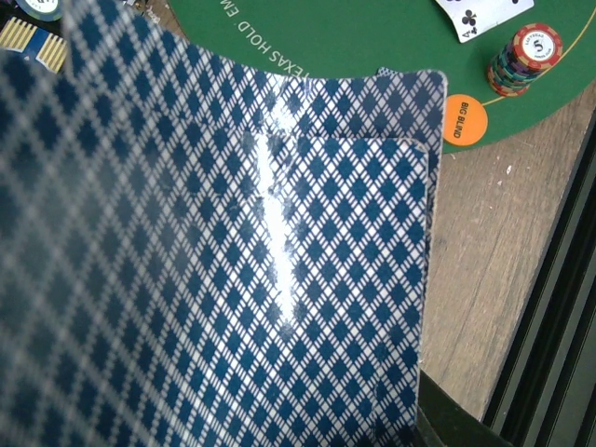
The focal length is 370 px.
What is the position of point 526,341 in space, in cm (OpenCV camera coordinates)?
(19.5, 10.0, 31.4)

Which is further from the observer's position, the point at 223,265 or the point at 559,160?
the point at 559,160

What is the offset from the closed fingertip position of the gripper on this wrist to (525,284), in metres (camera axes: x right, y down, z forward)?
(0.195, 0.016, 0.221)

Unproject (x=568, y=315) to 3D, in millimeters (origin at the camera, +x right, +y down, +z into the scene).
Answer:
(232, 77, 313)

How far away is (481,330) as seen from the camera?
0.311 m

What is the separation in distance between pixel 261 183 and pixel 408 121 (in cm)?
2.3

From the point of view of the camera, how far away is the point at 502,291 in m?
0.315

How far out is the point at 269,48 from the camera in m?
0.337

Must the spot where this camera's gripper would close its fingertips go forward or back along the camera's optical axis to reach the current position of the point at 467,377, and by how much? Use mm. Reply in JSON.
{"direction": "forward", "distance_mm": 211}

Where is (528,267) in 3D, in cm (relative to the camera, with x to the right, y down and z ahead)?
(19.9, 3.6, 31.8)

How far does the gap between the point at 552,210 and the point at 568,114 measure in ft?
0.309

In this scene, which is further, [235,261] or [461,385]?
[461,385]

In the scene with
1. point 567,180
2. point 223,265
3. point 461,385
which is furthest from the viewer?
point 567,180

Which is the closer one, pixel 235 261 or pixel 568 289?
pixel 235 261

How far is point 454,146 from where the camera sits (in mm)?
327

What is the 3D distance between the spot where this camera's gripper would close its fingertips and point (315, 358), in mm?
43

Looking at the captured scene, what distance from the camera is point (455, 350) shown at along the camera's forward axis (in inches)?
12.13

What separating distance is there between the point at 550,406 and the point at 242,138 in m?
0.371

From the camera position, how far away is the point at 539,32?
297 millimetres

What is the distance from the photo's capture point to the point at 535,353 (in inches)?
12.32

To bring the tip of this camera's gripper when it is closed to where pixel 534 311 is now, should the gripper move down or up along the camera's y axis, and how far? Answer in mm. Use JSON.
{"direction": "down", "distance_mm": 40}

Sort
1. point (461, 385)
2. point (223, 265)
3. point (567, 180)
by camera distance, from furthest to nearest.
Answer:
1. point (567, 180)
2. point (461, 385)
3. point (223, 265)

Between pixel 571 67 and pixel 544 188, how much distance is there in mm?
120

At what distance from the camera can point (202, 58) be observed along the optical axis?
0.051 metres

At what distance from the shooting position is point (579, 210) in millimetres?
328

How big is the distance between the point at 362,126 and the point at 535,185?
34.1 cm

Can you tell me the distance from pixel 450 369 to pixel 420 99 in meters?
0.310
